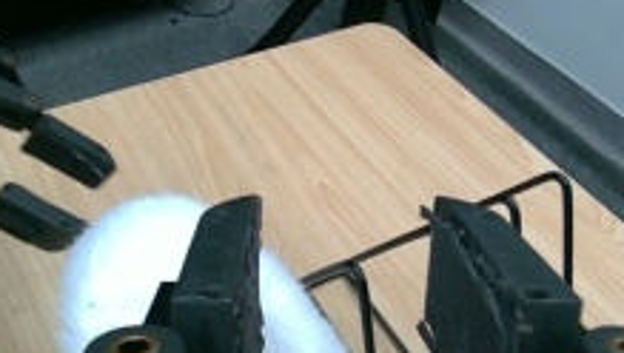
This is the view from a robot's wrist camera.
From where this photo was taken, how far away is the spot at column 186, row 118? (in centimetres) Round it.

Maybe 49 cm.

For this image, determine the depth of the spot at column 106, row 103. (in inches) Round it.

It's 19 in away.

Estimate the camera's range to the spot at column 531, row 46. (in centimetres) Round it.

Roughly 160 cm.

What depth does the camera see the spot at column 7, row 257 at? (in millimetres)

Estimated at 378 mm.

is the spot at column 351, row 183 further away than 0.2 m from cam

yes

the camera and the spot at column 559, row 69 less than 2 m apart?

yes

